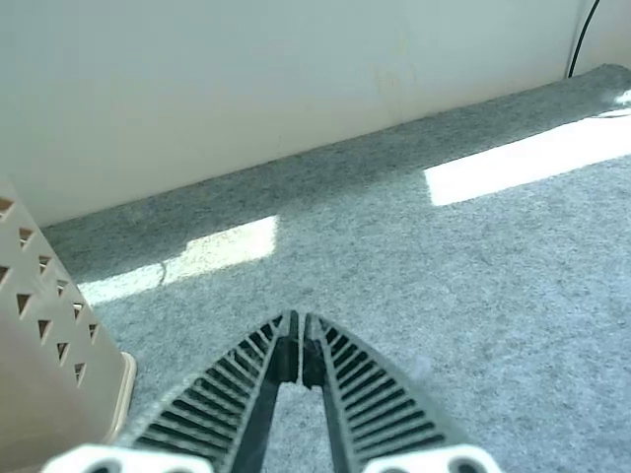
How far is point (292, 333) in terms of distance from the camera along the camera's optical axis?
12.1cm

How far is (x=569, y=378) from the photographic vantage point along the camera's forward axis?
22.1 centimetres

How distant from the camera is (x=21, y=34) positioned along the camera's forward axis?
0.350m

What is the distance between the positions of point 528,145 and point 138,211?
0.374 metres

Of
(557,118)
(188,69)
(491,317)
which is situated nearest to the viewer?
(491,317)

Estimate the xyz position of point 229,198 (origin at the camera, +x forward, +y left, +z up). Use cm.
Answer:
(42.4, 9.3, 3.7)

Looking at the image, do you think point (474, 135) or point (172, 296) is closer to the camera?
point (172, 296)

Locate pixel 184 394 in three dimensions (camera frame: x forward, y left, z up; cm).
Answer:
(9.1, 2.9, -3.2)

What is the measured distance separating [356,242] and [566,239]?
0.143 meters

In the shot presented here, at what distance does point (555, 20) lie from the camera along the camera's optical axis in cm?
47.5

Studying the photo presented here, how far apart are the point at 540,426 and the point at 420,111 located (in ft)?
1.203

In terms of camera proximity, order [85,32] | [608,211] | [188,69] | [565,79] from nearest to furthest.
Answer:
[608,211] → [85,32] → [188,69] → [565,79]

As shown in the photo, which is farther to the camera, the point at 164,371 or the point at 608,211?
the point at 608,211

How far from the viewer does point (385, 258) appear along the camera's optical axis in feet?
1.037

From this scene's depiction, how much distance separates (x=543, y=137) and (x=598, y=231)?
0.476 ft

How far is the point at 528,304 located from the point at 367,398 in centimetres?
20.2

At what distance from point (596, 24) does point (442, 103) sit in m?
0.193

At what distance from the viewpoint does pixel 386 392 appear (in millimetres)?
93

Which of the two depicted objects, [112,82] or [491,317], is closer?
[491,317]

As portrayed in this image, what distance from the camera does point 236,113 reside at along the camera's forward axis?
43.3 cm

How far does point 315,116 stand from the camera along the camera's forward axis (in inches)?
18.11

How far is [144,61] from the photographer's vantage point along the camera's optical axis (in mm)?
385

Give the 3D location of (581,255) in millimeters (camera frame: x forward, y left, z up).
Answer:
(287, -163, -12)
